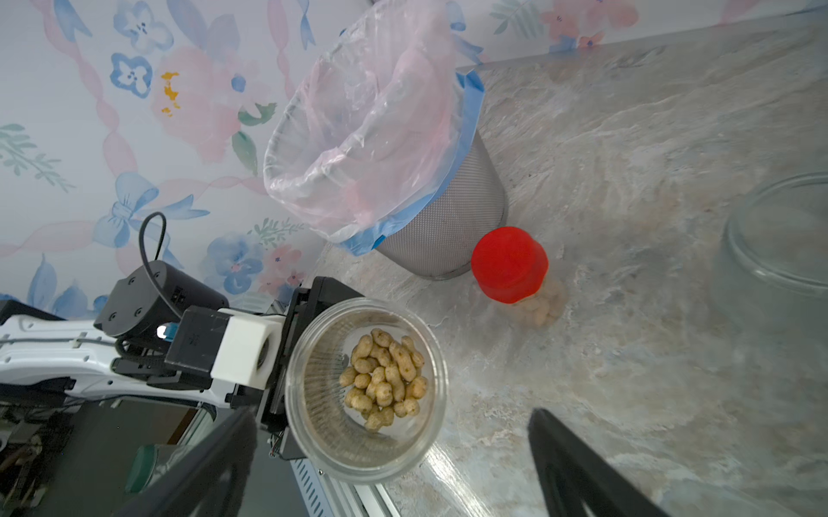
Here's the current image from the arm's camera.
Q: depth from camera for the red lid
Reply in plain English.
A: Looks like 0.284m.
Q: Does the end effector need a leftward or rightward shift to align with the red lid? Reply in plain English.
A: Right!
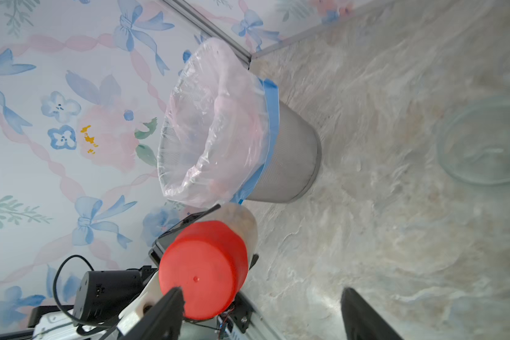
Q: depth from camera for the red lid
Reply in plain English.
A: Looks like 0.154m.
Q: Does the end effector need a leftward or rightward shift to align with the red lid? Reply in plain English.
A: Left!
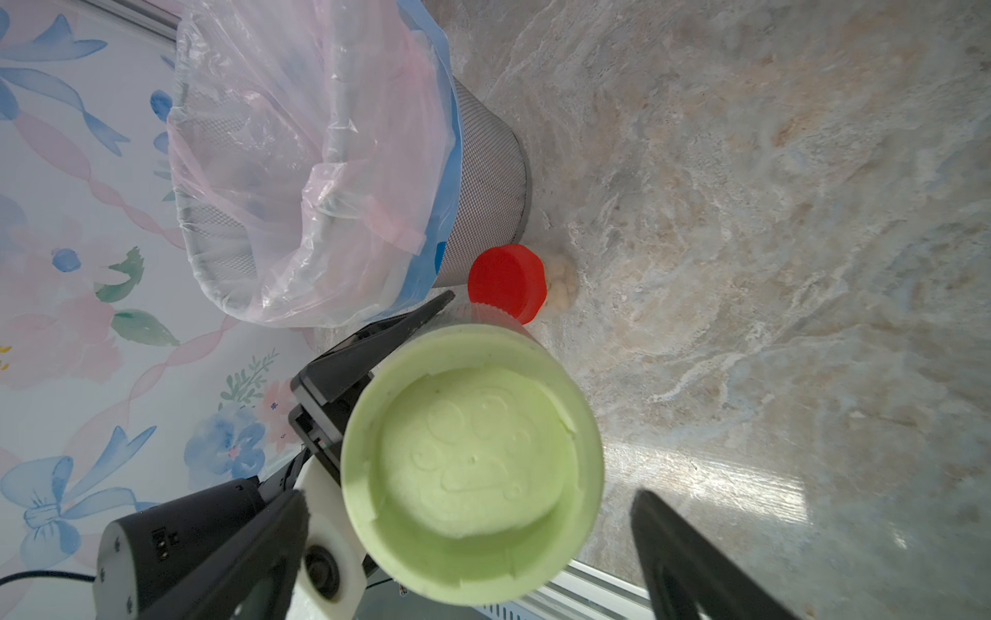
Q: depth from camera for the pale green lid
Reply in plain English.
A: Looks like 0.105m.
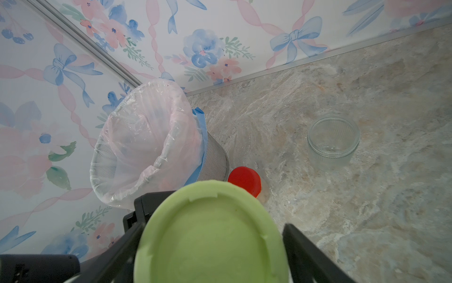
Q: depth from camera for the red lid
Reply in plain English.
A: Looks like 0.345m.
